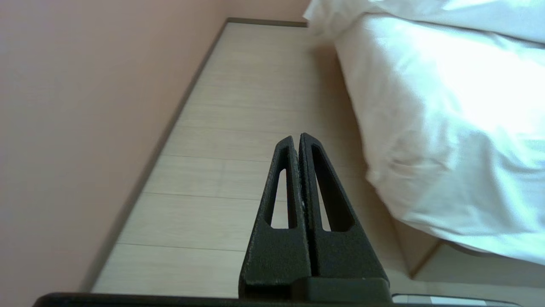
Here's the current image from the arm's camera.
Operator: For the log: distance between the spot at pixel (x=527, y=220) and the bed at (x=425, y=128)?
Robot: 10.5 in.
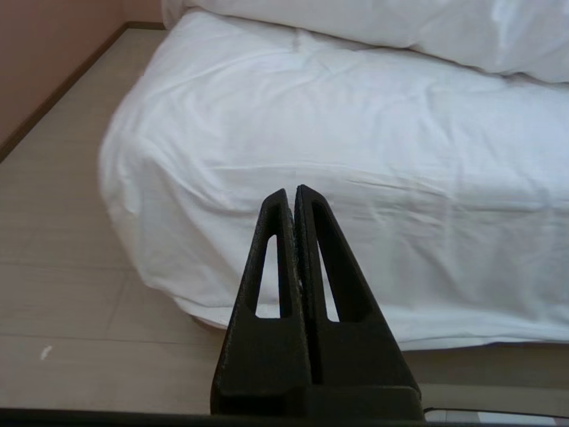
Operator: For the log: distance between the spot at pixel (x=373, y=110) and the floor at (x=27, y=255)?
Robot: 36.9 in.
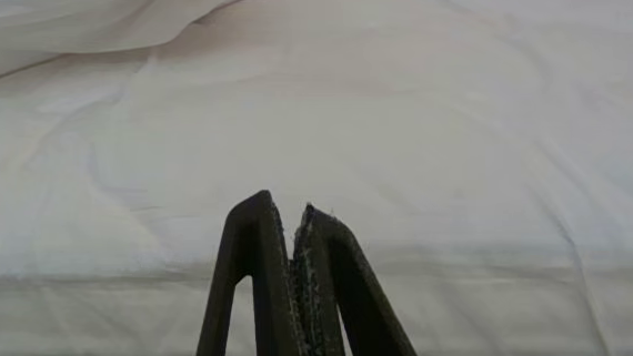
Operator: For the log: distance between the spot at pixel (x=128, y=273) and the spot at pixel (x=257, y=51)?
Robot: 9.7 in.
